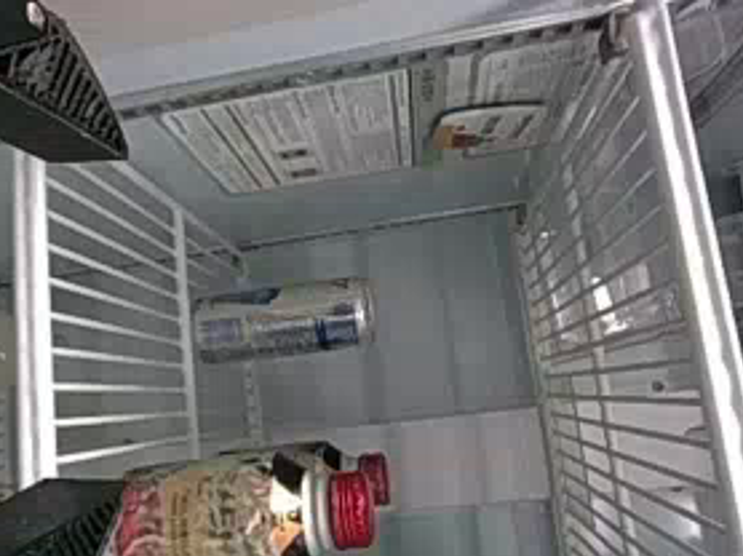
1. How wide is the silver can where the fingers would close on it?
around 0.051 m
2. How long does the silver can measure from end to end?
around 0.129 m
